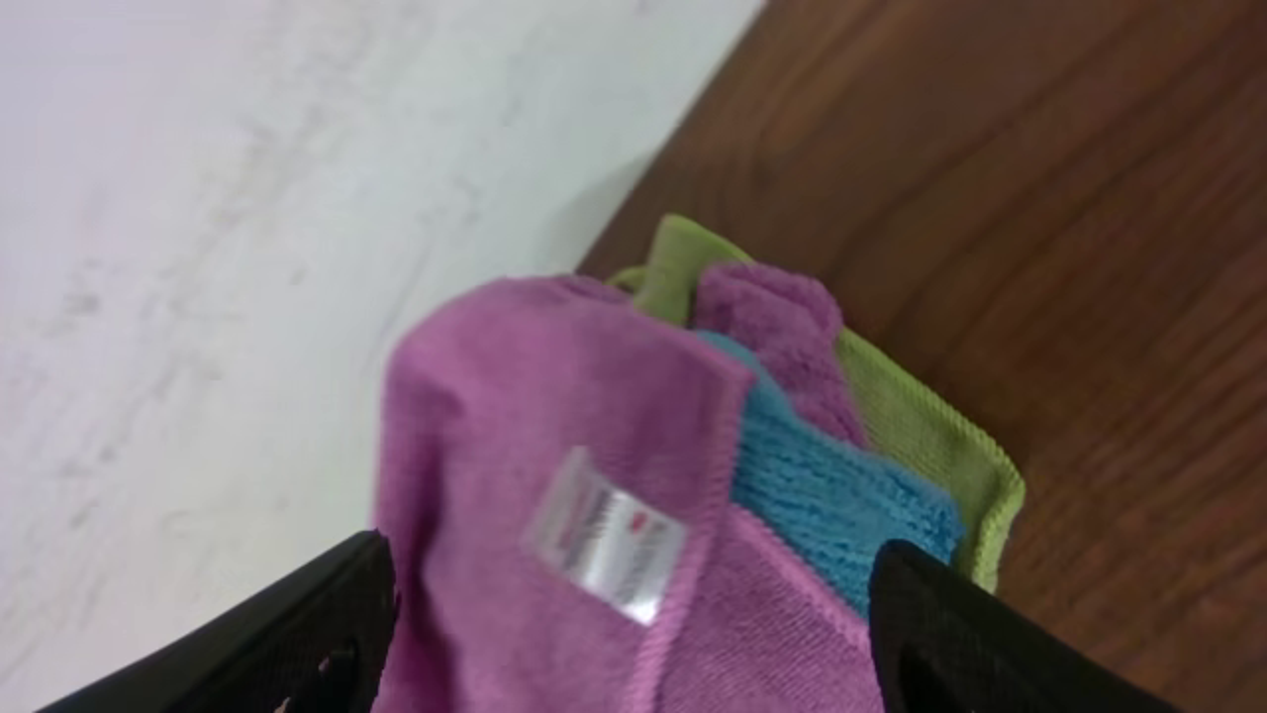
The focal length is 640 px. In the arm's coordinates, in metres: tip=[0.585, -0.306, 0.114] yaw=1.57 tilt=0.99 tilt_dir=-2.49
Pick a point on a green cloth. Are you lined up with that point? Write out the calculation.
Green cloth: pixel (921, 432)
Going straight down, the gripper lands at: (801, 580)
Error right in the image ≈ 0.008 m
Error up in the image ≈ 0.038 m
Image right, in the arm's axes = (cos(yaw), sin(yaw)) = (cos(1.57), sin(1.57)) = (0.001, 1.000)
Image up, in the arm's axes = (-sin(yaw), cos(yaw)) = (-1.000, 0.001)
Move = error right × image right + error up × image up = 0.008 × (0.001, 1.000) + 0.038 × (-1.000, 0.001) = (-0.038, 0.008) m
Target = tip + move = (0.585, -0.306) + (-0.038, 0.008) = (0.547, -0.298) m
Distance to move = √((-0.038)² + 0.008²) = 0.039 m
Lined up (within 0.02 m)? 0.039 ≥ 0.02, so no
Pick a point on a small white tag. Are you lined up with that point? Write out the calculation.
Small white tag: pixel (604, 537)
Going straight down, the gripper lands at: (801, 580)
Error right in the image ≈ -0.032 m
Error up in the image ≈ 0.008 m
Image right, in the arm's axes = (cos(yaw), sin(yaw)) = (cos(1.57), sin(1.57)) = (0.001, 1.000)
Image up, in the arm's axes = (-sin(yaw), cos(yaw)) = (-1.000, 0.001)
Move = error right × image right + error up × image up = -0.032 × (0.001, 1.000) + 0.008 × (-1.000, 0.001) = (-0.008, -0.032) m
Target = tip + move = (0.585, -0.306) + (-0.008, -0.032) = (0.577, -0.338) m
Distance to move = √((-0.008)² + (-0.032)²) = 0.033 m
Lined up (within 0.02 m)? 0.033 ≥ 0.02, so no
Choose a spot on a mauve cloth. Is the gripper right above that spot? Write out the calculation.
Mauve cloth: pixel (539, 373)
Going straight down, the gripper lands at: (801, 580)
Error right in the image ≈ -0.053 m
Error up in the image ≈ 0.048 m
Image right, in the arm's axes = (cos(yaw), sin(yaw)) = (cos(1.57), sin(1.57)) = (0.001, 1.000)
Image up, in the arm's axes = (-sin(yaw), cos(yaw)) = (-1.000, 0.001)
Move = error right × image right + error up × image up = -0.053 × (0.001, 1.000) + 0.048 × (-1.000, 0.001) = (-0.048, -0.053) m
Target = tip + move = (0.585, -0.306) + (-0.048, -0.053) = (0.537, -0.359) m
Distance to move = √((-0.048)² + (-0.053)²) = 0.072 m
Lined up (within 0.02 m)? 0.072 ≥ 0.02, so no
